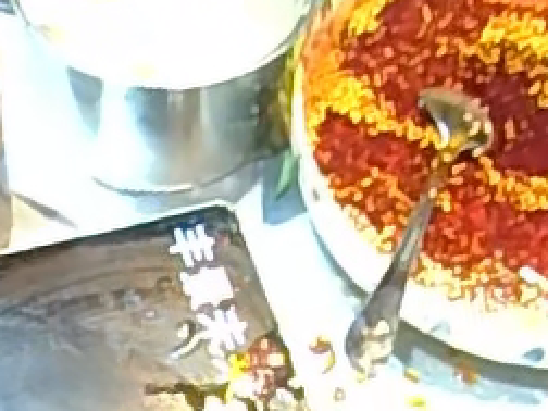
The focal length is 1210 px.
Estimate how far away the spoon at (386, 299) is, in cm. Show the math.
Opposite edges: (456, 91), (367, 374)
True size parallel to the image plane ≈ 12.5 cm
Size in the image = √((456 − 367)² + (374 − 91)²) = 297 px
Depth = focal length × true size / size in the image = 1210 × 12.5 / 297 = 50.9 cm
